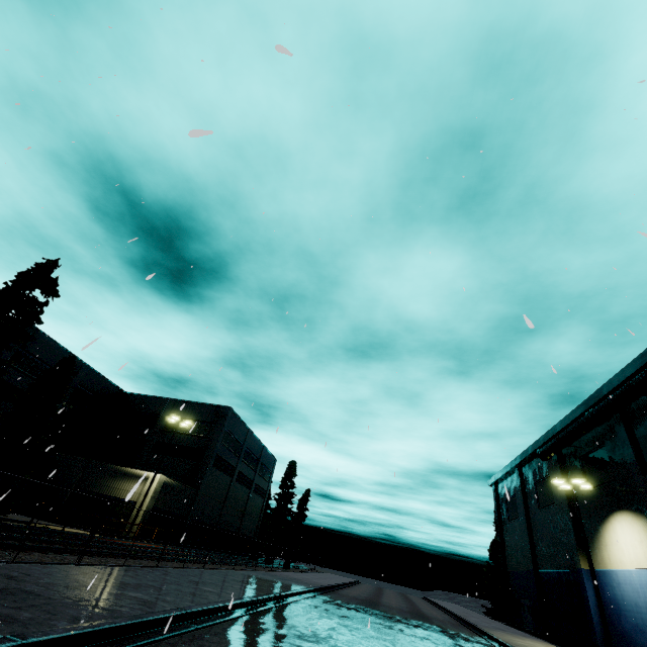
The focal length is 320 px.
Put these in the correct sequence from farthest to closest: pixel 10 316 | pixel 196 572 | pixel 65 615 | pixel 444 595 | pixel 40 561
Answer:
1. pixel 444 595
2. pixel 10 316
3. pixel 196 572
4. pixel 40 561
5. pixel 65 615

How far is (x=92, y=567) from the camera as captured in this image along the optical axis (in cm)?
1137

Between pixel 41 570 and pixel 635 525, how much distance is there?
102ft

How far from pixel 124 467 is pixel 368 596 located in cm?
2649

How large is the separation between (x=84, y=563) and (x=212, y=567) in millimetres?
11907

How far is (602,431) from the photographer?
2495cm

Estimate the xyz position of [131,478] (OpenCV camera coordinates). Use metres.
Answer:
(-17.70, 14.34, 29.89)

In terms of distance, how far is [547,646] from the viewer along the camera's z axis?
836 inches

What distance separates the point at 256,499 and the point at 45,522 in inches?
1216

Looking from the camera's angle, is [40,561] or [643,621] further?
[643,621]

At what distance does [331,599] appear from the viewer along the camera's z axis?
21484mm

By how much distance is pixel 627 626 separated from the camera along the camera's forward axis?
2105cm

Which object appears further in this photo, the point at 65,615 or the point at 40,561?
the point at 40,561

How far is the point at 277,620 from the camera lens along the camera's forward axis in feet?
37.7

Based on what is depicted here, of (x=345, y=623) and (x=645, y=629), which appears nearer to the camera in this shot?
(x=345, y=623)

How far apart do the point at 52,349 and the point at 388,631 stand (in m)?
40.0

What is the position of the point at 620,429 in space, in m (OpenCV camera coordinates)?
(20.46, 7.29, 22.31)

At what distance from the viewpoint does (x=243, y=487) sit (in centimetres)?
4778

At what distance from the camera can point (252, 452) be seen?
1972 inches

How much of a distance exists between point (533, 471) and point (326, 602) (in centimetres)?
2823

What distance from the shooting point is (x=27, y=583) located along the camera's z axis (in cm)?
753

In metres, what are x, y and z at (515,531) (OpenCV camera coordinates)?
(23.45, 25.43, 39.59)

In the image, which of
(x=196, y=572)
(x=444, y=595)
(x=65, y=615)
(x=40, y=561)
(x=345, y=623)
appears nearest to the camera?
(x=65, y=615)
